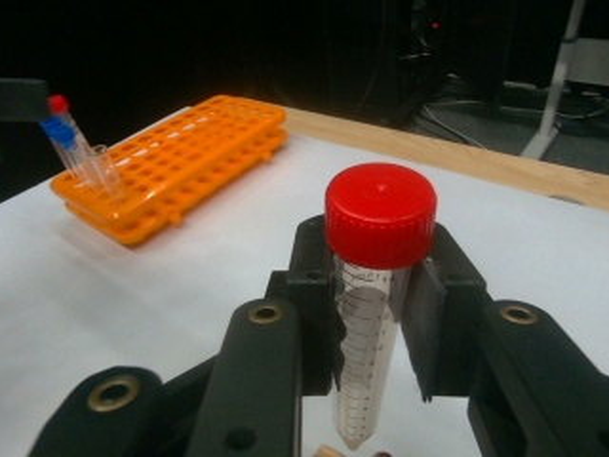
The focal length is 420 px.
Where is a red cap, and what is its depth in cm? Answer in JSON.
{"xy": [381, 197], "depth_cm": 7.3}
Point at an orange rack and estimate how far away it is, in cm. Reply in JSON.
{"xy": [183, 157], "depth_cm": 42.9}
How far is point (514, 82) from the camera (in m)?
1.960
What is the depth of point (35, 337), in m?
0.324
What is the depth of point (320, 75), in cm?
162.8
